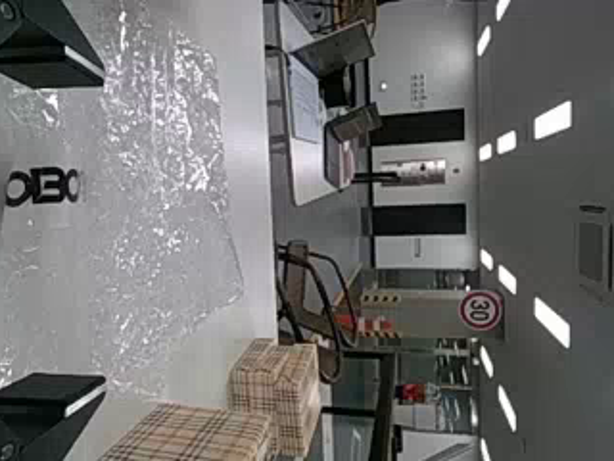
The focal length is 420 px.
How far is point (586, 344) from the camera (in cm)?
407.6
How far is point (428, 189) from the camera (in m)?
9.560
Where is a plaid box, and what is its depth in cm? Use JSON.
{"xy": [183, 433], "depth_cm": 32.9}
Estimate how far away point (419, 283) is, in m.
9.726
